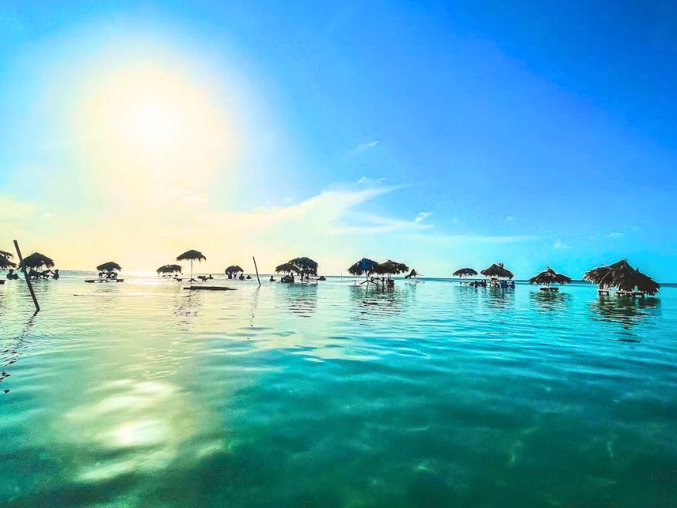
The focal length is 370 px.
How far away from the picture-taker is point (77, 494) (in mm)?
3900

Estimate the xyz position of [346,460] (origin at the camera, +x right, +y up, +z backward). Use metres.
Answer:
(0.10, -2.55, -4.69)

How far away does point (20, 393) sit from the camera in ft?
23.0

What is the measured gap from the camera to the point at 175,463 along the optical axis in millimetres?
4550

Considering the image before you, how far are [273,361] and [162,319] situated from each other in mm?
10910

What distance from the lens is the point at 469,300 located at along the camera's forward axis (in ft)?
119

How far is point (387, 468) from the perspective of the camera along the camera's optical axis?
4515mm

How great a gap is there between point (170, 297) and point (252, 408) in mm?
29525

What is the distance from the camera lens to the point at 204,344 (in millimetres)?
11893

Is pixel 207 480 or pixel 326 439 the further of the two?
pixel 326 439

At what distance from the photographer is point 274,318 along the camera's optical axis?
18926mm

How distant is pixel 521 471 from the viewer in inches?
178

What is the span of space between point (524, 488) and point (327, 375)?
15.8 ft

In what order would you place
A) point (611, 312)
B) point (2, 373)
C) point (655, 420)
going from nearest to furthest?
point (655, 420) < point (2, 373) < point (611, 312)

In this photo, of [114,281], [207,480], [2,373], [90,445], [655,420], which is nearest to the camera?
[207,480]

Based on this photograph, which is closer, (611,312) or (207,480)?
(207,480)

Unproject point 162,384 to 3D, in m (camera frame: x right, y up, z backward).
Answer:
(-3.60, -2.66, -7.64)

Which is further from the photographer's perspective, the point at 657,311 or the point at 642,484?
the point at 657,311

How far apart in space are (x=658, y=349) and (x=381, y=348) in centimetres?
899

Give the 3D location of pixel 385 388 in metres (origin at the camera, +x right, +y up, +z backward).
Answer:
(0.94, -2.69, -7.55)

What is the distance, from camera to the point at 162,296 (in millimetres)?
34447

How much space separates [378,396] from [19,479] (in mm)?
5142

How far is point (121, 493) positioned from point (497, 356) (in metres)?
9.54
